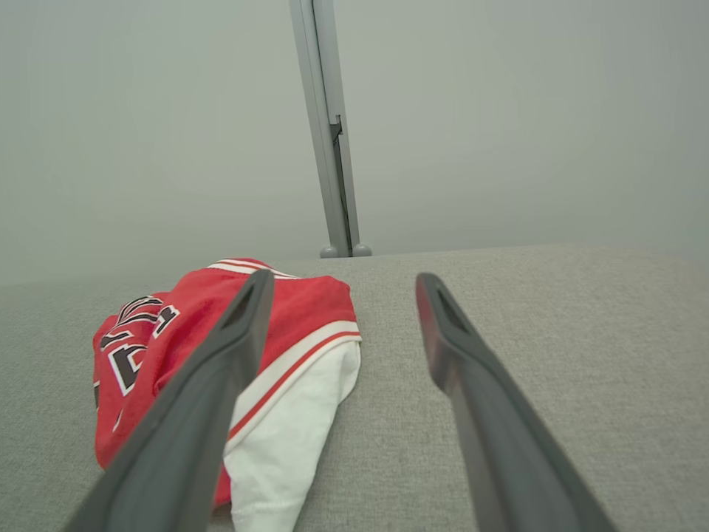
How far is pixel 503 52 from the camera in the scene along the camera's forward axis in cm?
55.0

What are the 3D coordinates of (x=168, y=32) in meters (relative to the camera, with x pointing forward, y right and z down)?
(0.590, -0.314, -0.394)

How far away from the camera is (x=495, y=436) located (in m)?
0.06

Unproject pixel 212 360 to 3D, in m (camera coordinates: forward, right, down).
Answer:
(0.075, -0.029, 0.020)

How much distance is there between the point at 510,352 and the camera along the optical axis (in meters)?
0.27

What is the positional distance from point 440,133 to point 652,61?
0.33 metres

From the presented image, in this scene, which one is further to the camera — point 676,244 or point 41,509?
point 676,244

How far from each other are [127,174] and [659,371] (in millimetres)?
868

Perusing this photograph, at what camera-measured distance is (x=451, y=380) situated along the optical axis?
0.08m

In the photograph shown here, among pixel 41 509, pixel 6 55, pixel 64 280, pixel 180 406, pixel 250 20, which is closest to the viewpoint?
pixel 180 406

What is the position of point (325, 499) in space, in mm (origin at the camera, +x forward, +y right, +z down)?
(197, -16, 128)

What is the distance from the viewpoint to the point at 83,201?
2.519 ft

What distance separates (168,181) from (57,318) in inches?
15.76

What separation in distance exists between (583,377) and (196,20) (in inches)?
28.17

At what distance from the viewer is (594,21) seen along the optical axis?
0.51m

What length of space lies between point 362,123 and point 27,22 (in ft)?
2.05

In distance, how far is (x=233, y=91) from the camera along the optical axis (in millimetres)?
626

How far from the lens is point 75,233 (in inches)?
32.04

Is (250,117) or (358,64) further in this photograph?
(250,117)

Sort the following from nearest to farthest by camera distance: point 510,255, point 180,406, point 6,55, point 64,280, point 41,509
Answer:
point 180,406
point 41,509
point 510,255
point 64,280
point 6,55

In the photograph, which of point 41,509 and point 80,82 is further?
point 80,82

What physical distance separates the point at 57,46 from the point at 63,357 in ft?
2.03

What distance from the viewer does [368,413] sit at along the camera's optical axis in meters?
0.24
